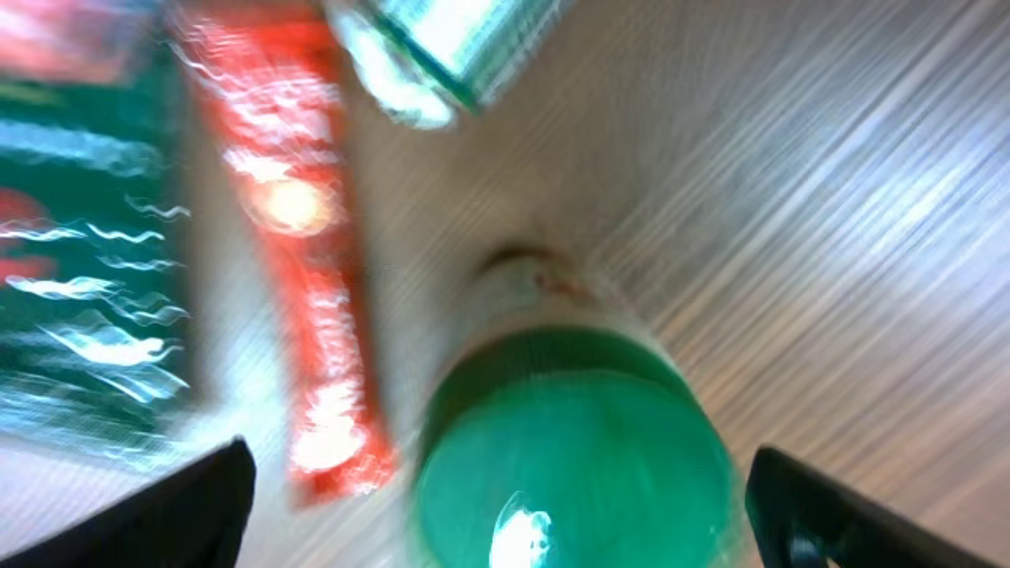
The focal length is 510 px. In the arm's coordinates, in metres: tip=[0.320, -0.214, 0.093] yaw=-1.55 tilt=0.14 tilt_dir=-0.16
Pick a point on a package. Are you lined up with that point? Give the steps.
Package: at (92, 213)
Spot straight below the gripper: (499, 469)
Error right in the image ~ -0.134 m
Error up in the image ~ 0.033 m
Image right, in the arm's axes = (cos(yaw), sin(yaw)) = (cos(-1.55), sin(-1.55)) = (0.021, -1.000)
Image up, in the arm's axes = (-sin(yaw), cos(yaw)) = (1.000, 0.021)
Move = error right * image right + error up * image up = -0.134 * (0.021, -1.000) + 0.033 * (1.000, 0.021) = (0.030, 0.135) m
Goal = tip + move = (0.320, -0.214) + (0.030, 0.135) = (0.350, -0.079) m
Distance to move = sqrt(0.030**2 + 0.135**2) = 0.138 m
Lined up (within 0.02 m)? 0.138 >= 0.02, so no
